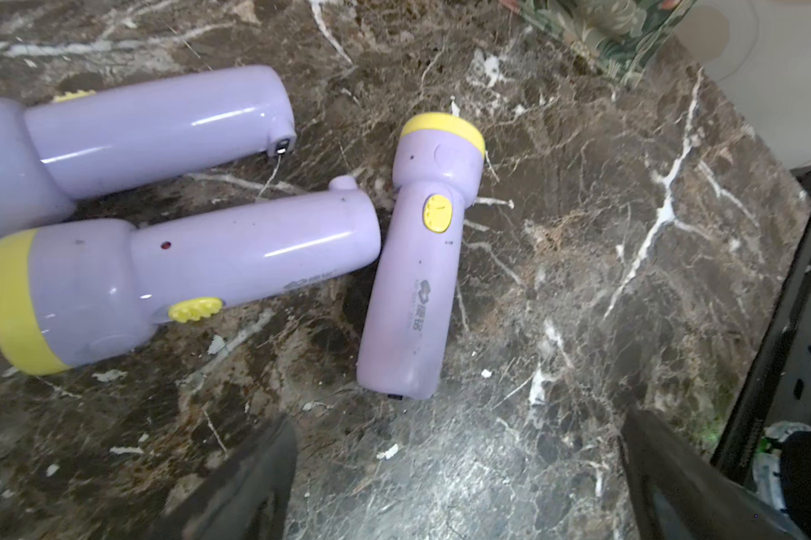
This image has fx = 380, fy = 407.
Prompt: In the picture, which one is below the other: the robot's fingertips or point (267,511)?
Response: point (267,511)

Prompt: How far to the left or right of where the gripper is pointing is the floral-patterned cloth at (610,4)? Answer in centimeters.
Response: 10.7 centimeters right

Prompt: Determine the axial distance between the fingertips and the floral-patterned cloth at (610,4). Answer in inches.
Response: 9.5 inches

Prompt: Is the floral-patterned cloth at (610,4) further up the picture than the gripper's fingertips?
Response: yes

